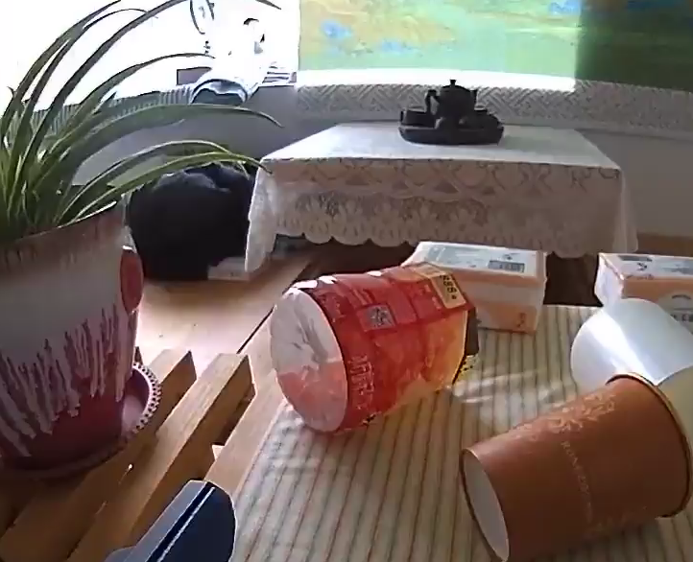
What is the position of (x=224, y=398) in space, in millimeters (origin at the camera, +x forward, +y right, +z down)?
(429, -93, 85)

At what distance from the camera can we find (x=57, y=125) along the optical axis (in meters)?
0.328

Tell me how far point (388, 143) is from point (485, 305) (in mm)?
904

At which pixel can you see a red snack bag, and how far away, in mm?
(368, 351), 293 mm

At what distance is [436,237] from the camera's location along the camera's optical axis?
3.726 feet

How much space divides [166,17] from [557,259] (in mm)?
2126

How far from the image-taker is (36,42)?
2.253m

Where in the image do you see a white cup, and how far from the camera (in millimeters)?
(657, 377), 245 millimeters

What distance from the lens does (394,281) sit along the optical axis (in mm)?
330

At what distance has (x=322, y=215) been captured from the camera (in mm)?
1180

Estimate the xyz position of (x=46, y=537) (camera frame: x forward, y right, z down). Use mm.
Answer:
(283, -179, 138)

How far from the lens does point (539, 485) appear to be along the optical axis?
21.0 cm

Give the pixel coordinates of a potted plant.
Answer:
(23, 351)

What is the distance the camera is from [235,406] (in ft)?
1.431

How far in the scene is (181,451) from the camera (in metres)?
0.362

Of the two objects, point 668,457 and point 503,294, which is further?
point 503,294

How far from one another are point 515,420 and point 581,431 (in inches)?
4.45

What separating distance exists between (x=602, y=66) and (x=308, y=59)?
896 mm

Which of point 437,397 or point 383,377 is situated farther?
point 437,397

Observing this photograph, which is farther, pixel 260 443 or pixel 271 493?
pixel 260 443
